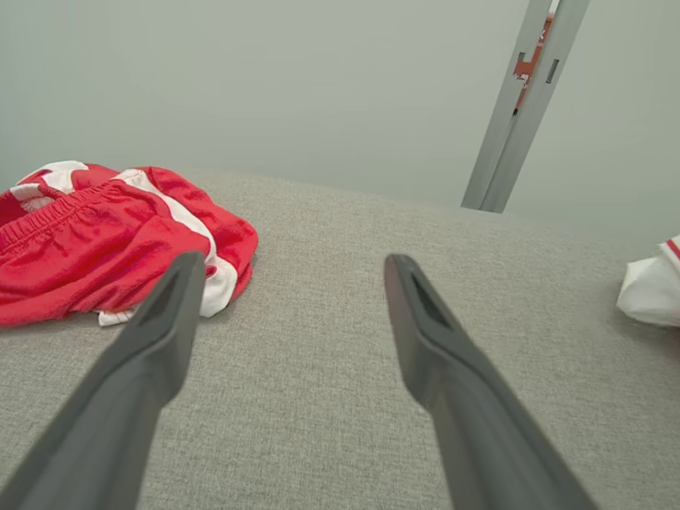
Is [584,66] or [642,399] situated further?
[584,66]

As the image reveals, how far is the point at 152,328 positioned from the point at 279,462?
0.161 metres

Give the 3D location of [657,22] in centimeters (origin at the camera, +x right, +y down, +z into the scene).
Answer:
(44.1, -32.5, 66.8)

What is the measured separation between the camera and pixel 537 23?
0.673 meters

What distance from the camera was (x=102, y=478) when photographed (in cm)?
5.9

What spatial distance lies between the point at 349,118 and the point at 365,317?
0.516 meters

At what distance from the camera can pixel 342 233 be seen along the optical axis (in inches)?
15.63

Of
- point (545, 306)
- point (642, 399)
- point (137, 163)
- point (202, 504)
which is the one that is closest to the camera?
point (202, 504)

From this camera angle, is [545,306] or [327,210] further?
[327,210]

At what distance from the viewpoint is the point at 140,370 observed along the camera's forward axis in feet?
0.237

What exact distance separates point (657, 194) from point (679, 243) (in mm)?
579

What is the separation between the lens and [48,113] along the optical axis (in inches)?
29.55

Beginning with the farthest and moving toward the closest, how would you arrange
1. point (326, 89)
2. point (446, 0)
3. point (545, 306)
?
1. point (326, 89)
2. point (446, 0)
3. point (545, 306)

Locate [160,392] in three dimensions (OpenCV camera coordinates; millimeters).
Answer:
(-32, 25, 78)

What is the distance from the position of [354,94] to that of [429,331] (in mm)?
697

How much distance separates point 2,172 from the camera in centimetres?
81.3

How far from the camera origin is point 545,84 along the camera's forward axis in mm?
716

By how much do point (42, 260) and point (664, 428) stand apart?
38.6 cm

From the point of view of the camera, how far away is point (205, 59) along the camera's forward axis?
702 millimetres

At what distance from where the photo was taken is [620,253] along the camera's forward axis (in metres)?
0.462

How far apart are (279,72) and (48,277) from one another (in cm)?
55.5

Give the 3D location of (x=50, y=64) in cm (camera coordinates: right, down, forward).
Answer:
(-49.4, -32.9, 70.7)

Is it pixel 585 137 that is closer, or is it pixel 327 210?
pixel 327 210
